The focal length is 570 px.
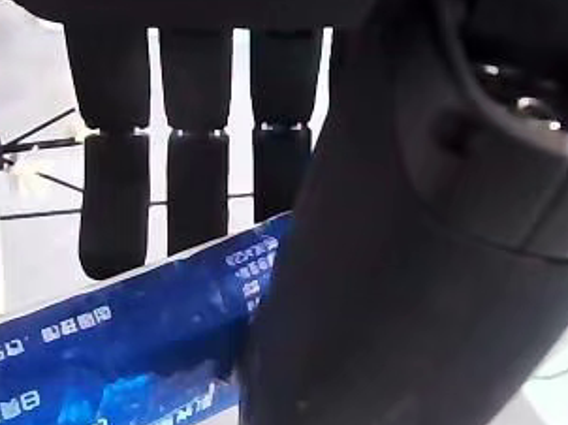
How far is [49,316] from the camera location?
98 millimetres

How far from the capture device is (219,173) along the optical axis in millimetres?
141

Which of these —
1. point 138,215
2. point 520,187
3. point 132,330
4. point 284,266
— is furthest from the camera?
point 138,215

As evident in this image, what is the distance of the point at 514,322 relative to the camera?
59 millimetres

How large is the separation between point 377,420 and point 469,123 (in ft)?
0.136

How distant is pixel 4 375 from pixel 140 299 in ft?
0.083

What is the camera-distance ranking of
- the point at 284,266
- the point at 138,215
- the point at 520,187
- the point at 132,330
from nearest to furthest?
the point at 520,187, the point at 284,266, the point at 132,330, the point at 138,215

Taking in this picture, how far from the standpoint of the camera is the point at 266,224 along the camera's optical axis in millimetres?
123

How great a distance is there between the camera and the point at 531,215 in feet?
0.169

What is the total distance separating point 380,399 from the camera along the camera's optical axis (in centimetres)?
7.0

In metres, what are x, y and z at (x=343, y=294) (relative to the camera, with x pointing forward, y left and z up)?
(0.065, -0.007, -0.009)

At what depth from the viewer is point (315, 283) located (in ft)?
0.222

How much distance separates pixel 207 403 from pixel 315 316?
0.054 meters

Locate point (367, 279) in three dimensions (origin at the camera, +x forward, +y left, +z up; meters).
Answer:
(0.061, -0.009, -0.007)

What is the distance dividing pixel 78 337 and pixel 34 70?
14.52 inches

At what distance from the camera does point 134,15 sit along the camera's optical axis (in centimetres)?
6.2

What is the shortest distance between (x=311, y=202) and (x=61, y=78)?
408mm

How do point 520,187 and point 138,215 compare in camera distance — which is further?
point 138,215

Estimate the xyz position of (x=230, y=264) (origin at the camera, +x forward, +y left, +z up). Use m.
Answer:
(0.114, 0.011, -0.010)

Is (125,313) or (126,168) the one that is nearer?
(125,313)

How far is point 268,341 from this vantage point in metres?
0.081

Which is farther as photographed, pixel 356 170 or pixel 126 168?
pixel 126 168
